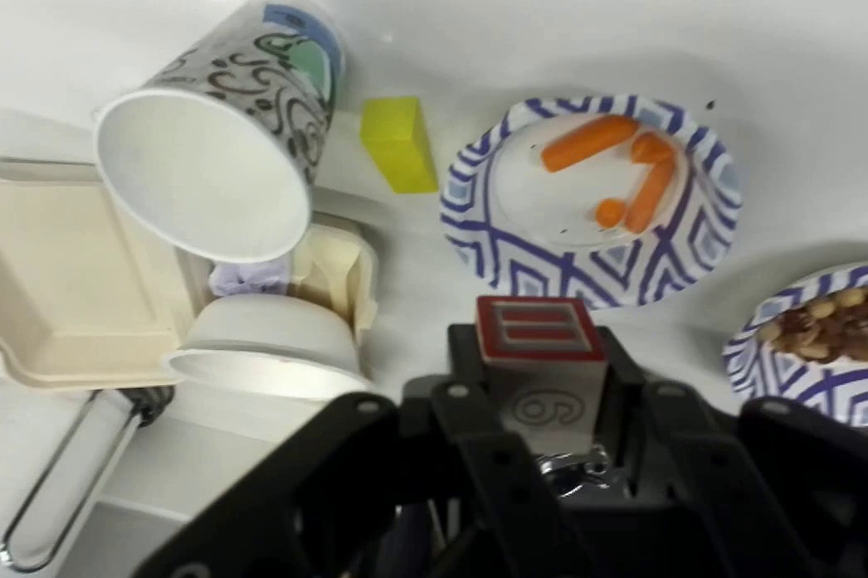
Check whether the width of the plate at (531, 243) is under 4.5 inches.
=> Nope.
